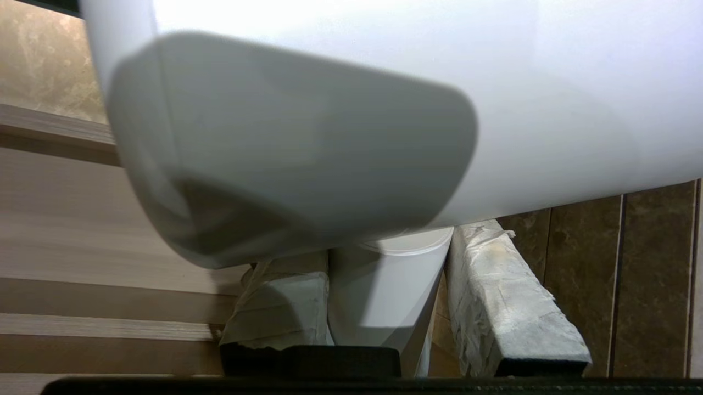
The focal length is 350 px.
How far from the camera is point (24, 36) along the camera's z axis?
0.60 m

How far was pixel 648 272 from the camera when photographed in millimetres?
304

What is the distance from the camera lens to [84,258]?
0.41 m

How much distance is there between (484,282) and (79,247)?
18.67 inches

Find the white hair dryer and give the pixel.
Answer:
[385, 98]

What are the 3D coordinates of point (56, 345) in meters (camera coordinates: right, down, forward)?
(-0.260, 0.130, 0.308)

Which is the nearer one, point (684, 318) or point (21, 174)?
point (684, 318)

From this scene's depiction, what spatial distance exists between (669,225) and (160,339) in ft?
1.54

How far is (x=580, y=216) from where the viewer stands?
368mm

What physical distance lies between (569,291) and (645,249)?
3.41 inches

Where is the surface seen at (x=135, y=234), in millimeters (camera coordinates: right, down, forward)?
(-261, 44, 423)

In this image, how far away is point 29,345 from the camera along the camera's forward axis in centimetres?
30.4

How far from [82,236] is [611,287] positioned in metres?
0.56

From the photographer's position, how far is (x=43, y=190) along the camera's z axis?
39.5cm

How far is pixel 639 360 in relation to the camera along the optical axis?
0.995 feet

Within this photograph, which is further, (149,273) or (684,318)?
(149,273)

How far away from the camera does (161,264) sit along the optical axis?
43.1 cm
